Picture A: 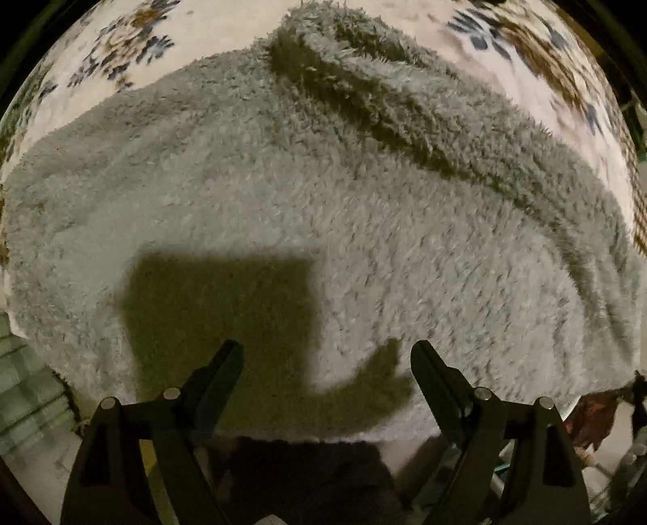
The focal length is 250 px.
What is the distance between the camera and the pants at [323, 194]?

About 0.108 meters.

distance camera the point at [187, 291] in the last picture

About 0.113 meters.

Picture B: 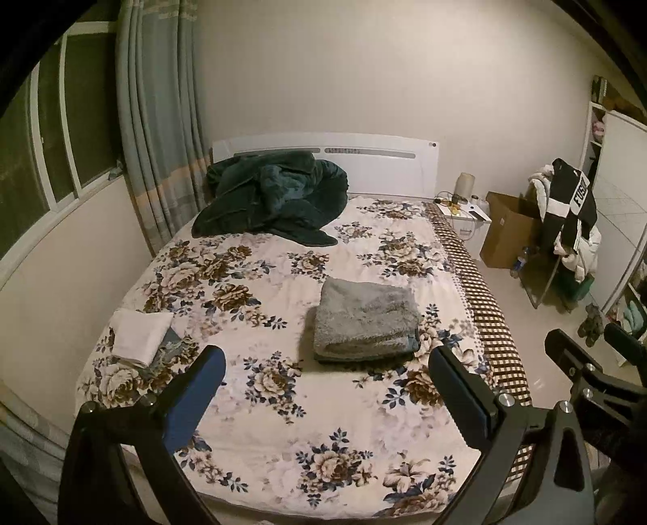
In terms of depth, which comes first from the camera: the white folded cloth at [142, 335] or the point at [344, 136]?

The white folded cloth at [142, 335].

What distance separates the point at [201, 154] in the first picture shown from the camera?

About 0.105 meters.

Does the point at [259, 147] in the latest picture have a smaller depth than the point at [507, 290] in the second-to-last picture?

No.

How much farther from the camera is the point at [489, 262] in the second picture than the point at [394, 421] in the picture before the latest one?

1.789 meters.

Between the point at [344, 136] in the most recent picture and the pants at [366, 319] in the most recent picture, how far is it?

About 1.521 meters.

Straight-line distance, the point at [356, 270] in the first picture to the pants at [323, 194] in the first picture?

About 0.038 meters.

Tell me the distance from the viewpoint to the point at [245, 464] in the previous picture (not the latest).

About 0.123 meters.

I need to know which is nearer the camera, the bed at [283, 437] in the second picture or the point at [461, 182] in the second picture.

The bed at [283, 437] in the second picture.

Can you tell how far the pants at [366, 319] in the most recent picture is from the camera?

About 0.673 meters.

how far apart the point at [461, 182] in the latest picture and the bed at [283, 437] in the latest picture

About 2.139 meters.

